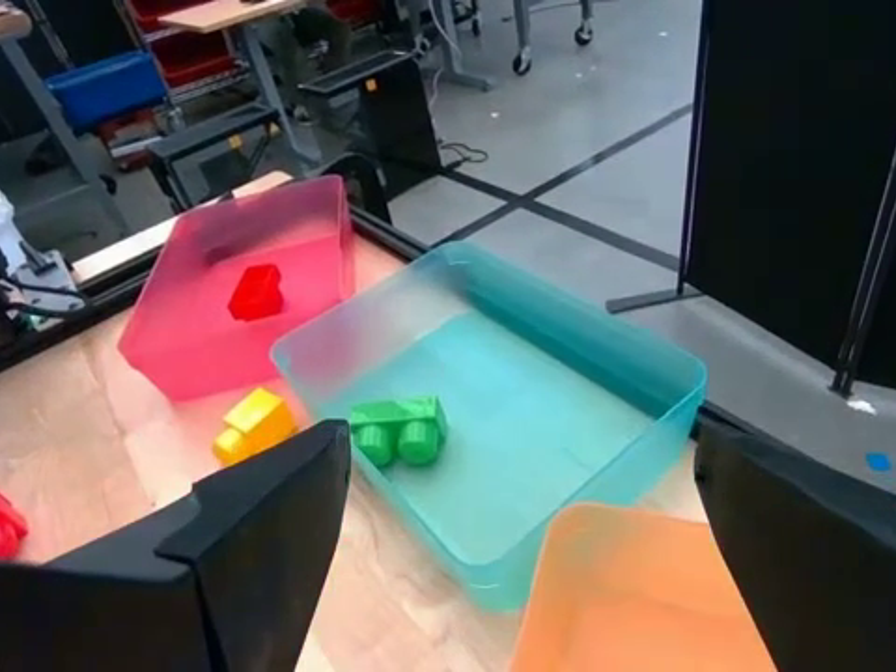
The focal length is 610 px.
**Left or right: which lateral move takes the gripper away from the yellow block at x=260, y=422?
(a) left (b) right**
b

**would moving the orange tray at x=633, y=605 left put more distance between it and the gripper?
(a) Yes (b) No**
b

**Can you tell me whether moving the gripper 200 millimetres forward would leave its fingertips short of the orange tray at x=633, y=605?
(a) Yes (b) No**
b

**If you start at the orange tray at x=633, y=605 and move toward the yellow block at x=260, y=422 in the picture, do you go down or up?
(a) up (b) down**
a

